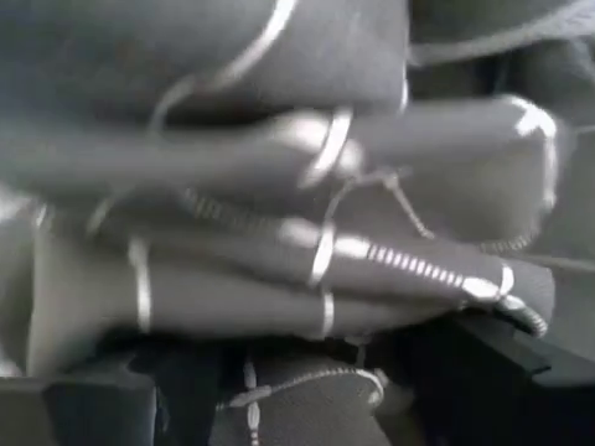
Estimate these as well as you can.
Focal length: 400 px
Operator: 0.04 meters — is pixel (82, 345) closer than that to the camera? Answer yes or no.
Robot: no
Operator: Estimate depth: pixel (55, 107).
Robot: about 0.064 meters
Operator: how far is it pixel (158, 352) to pixel (469, 371)
Robot: about 0.056 meters
Operator: Is pixel (487, 374) less than 0.04 meters from the camera? Answer yes or no.
Robot: no
Operator: What depth would a depth sensor at the camera report for pixel (158, 352)?
Robot: about 0.064 meters
